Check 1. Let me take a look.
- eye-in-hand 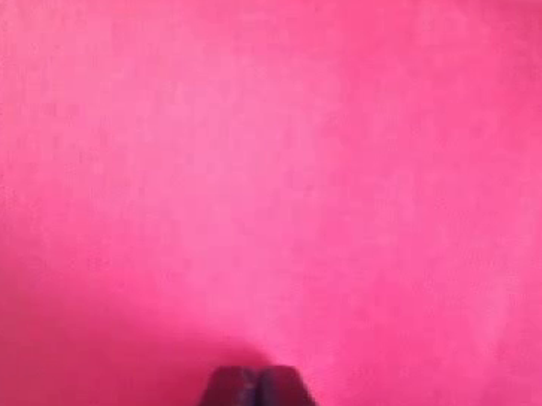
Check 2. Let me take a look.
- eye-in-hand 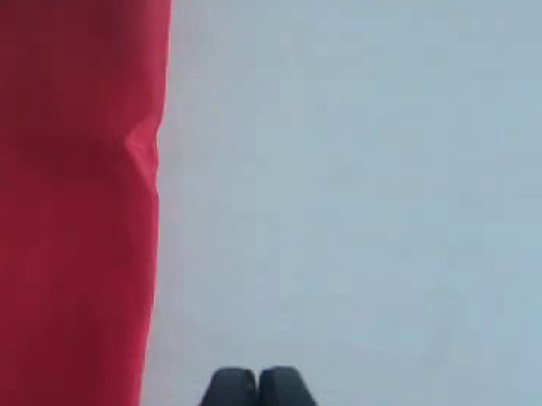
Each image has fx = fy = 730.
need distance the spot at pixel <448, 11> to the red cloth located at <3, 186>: 17.3 cm
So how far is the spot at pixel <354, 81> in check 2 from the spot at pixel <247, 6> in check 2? 4.8 cm
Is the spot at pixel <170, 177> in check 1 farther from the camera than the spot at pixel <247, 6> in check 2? nope
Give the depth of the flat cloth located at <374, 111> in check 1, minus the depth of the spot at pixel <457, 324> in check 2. -15.1 cm
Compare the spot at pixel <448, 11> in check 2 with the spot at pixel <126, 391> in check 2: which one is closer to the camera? the spot at pixel <126, 391> in check 2
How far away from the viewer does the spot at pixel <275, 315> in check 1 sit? 11.4 cm
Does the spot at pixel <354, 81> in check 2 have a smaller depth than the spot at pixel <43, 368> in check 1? nope
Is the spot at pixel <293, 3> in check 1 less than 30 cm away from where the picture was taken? yep
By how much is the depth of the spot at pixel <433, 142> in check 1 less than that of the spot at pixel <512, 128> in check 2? 16.5 cm
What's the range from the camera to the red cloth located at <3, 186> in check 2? 24.2 cm
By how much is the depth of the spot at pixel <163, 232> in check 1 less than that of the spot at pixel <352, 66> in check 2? 15.9 cm
